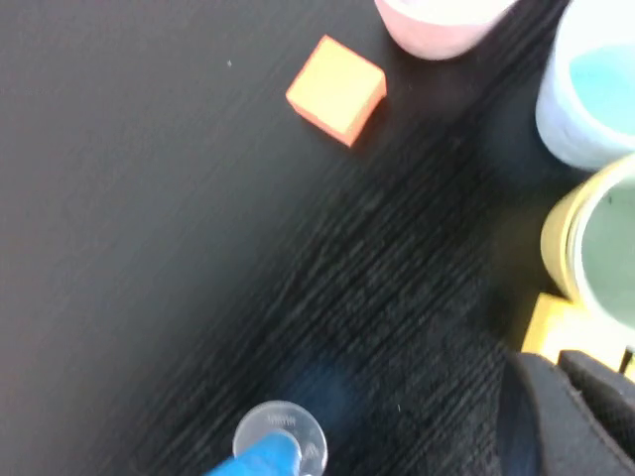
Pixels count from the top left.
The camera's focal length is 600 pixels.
Q: Which one's nearer, the spot at (x=347, y=107) or the spot at (x=198, y=401)? Reply in plain English.
A: Of the spot at (x=347, y=107) and the spot at (x=198, y=401), the camera is closer to the spot at (x=347, y=107).
Q: What is the depth value of the spot at (x=424, y=55) in centimeters? Reply in plain English.
A: The photo places the spot at (x=424, y=55) at a depth of 32.4 cm.
Q: What is the distance between the camera and the spot at (x=256, y=41) in centimeters? Reply in plain English.
A: The spot at (x=256, y=41) has a depth from the camera of 36.3 cm.
Q: The spot at (x=198, y=401) to the spot at (x=347, y=107), how far in centimeters? Reply in plain English.
A: The straight-line distance between the spot at (x=198, y=401) and the spot at (x=347, y=107) is 18.5 cm.
Q: does the spot at (x=179, y=72) exceed 75 cm in distance from the camera
(Y/N)
A: N
